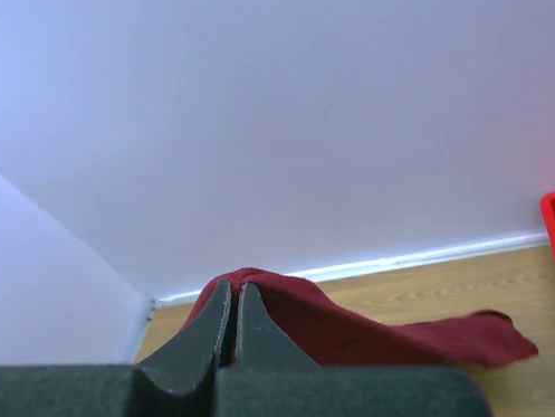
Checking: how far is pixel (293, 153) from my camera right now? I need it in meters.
0.704 m

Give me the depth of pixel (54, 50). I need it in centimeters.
65.0 cm

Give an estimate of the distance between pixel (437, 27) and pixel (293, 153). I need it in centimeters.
26.8 cm

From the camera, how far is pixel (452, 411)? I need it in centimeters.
3.2 cm

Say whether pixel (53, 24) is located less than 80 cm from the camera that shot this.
yes

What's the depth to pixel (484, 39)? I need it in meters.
0.535 m

